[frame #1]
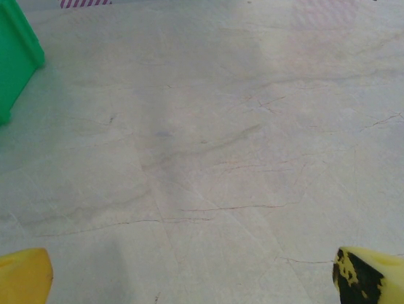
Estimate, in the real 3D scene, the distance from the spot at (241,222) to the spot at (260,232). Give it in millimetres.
I get 13 mm.

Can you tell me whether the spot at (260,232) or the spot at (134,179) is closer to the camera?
It's the spot at (260,232).

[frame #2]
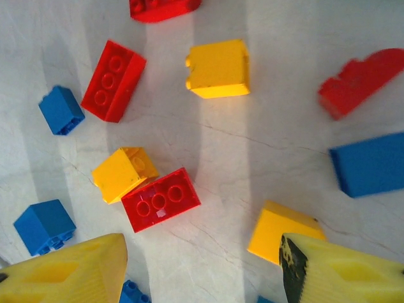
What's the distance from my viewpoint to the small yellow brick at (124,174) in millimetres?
Looks like 199 mm.

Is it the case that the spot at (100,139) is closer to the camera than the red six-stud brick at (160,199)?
No

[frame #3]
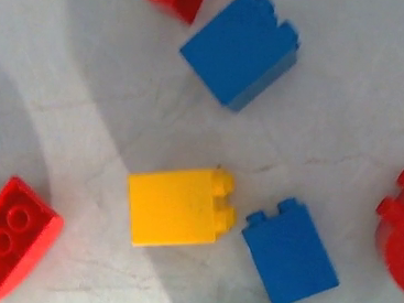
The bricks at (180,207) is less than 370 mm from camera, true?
Yes

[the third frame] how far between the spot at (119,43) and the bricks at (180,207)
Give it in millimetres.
97 mm

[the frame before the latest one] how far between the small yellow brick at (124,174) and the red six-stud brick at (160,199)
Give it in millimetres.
Best guess: 35 mm.

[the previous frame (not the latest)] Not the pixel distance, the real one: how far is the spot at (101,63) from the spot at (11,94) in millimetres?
Straight line: 147 mm.

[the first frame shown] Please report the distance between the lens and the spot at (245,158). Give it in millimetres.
Approximately 205 mm.

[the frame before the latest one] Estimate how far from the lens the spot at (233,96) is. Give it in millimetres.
It's about 202 mm away.

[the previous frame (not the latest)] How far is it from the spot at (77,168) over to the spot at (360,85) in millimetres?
About 251 mm apart.

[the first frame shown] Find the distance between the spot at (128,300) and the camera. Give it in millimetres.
Estimated at 151 mm.

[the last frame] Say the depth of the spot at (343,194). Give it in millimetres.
It's 199 mm away.

